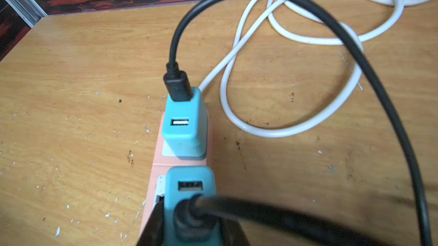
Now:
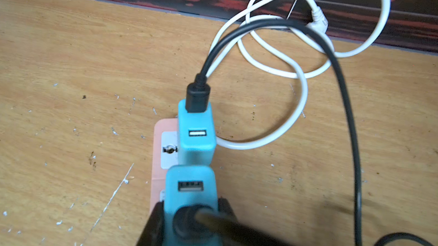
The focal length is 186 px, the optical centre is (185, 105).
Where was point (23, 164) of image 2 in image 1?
[78, 165]
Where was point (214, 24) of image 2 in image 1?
[240, 3]
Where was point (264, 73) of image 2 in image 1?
[303, 46]
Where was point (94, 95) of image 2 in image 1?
[128, 98]
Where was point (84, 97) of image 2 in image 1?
[120, 100]
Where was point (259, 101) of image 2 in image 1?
[300, 79]
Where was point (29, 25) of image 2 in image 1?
[74, 45]
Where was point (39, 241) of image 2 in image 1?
[93, 230]
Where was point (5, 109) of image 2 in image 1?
[62, 119]
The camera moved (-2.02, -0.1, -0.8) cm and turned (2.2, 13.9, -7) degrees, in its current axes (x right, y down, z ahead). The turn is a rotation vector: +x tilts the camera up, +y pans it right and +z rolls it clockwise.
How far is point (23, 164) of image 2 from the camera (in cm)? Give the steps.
Same point in image 1: (78, 165)
Lens distortion: small
Without the rotation = (78, 165) rotated by (-2.2, -13.9, 7) degrees = (-5, 167)
Disparity in x = -5 - 23 = -28 px
Pixels from centre = -5 - 185 = -190 px
Depth = (focal length * move right - pixels from centre * move ahead) / disparity = (186 * (-2.02) - (-190) * (-0.8)) / (-28) = (-375.72 - 152) / (-28) = -527.72 / (-28) = 18.8 cm
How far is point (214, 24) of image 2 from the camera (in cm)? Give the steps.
Same point in image 1: (240, 3)
Lens distortion: small, but non-square pixels can throw off triangulation
Depth ≈ 32.8 cm
